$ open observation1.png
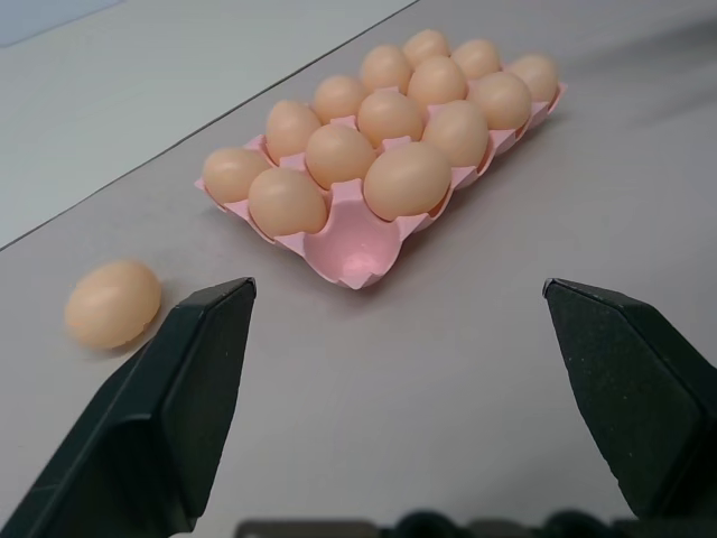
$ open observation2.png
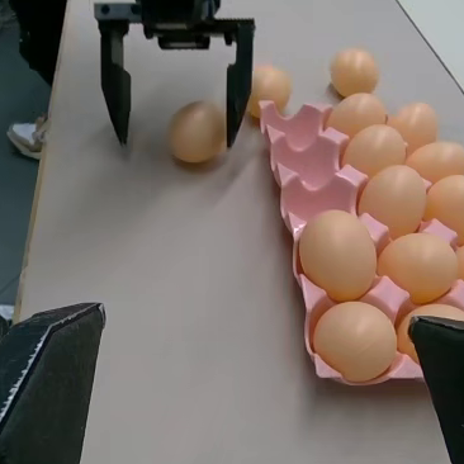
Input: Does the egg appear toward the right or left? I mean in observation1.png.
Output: left
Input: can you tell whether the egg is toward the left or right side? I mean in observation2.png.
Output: right
